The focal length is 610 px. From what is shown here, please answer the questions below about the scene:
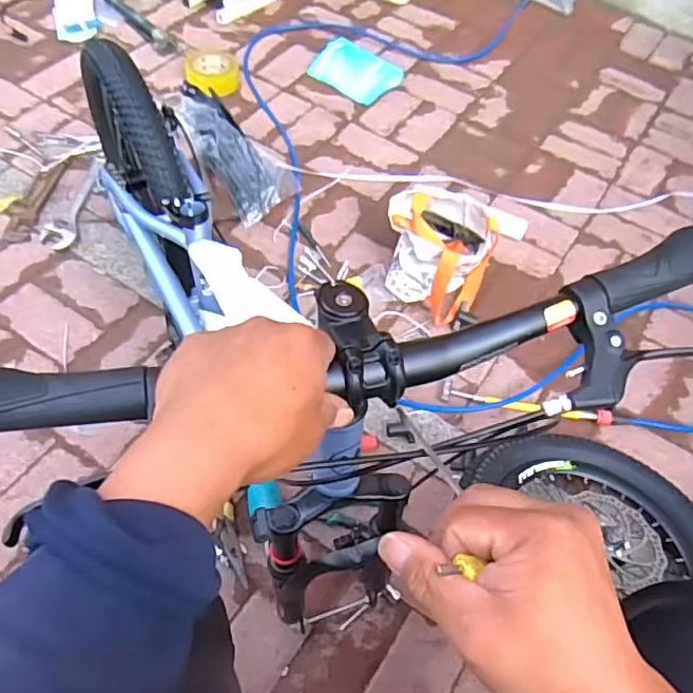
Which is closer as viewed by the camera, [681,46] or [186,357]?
[186,357]

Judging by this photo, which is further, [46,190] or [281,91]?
[281,91]

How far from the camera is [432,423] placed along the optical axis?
1041 mm

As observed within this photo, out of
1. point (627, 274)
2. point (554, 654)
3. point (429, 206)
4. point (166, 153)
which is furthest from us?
point (429, 206)

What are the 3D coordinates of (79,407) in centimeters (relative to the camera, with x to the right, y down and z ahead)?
(-15.6, 3.6, 34.8)

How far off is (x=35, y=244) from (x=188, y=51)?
762mm

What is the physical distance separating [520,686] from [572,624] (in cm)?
3.6

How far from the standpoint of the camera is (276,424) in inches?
11.96

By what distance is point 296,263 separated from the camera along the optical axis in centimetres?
124.1

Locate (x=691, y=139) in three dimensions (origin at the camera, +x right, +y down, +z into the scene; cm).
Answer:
(89.4, -53.3, 163.0)

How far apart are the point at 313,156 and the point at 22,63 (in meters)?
0.813

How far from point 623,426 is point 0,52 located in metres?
1.747

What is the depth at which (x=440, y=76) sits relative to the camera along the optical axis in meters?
1.704

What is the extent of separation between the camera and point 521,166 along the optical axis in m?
1.485

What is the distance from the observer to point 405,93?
1626 millimetres

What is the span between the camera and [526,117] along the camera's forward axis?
1.622m

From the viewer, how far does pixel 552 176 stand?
146.6 cm

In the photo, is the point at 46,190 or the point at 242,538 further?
the point at 46,190

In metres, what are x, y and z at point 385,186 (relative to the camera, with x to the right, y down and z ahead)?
(0.089, -0.367, 1.423)

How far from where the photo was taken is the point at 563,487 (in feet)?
3.109

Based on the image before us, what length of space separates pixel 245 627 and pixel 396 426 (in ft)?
1.311

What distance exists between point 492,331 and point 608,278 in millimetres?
92

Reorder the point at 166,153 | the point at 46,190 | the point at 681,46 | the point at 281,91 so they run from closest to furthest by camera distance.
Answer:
the point at 166,153 < the point at 46,190 < the point at 281,91 < the point at 681,46
